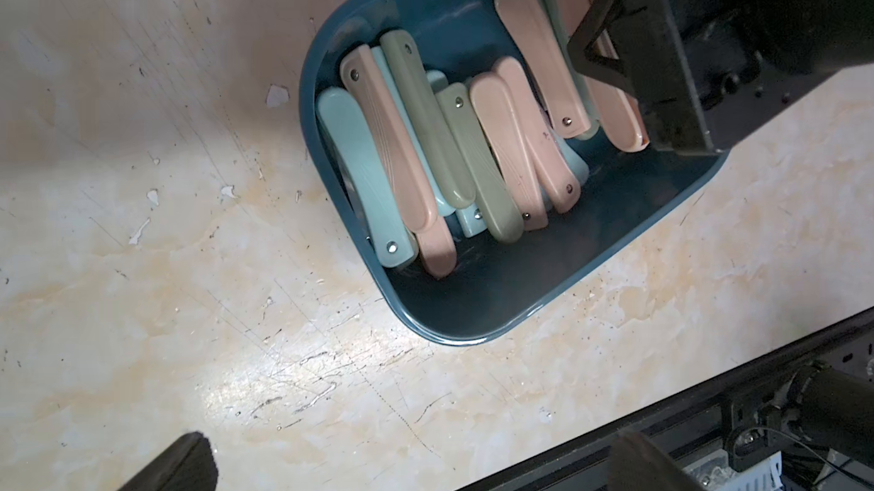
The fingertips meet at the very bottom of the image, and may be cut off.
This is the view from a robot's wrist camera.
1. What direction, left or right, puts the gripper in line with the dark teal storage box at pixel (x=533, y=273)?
Right, judging by the image.
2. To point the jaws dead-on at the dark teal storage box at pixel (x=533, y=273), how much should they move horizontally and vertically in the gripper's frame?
Go 2.8 in to the right and 1.6 in down.
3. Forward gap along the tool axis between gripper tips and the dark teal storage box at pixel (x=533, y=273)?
Something like 5.3 in.
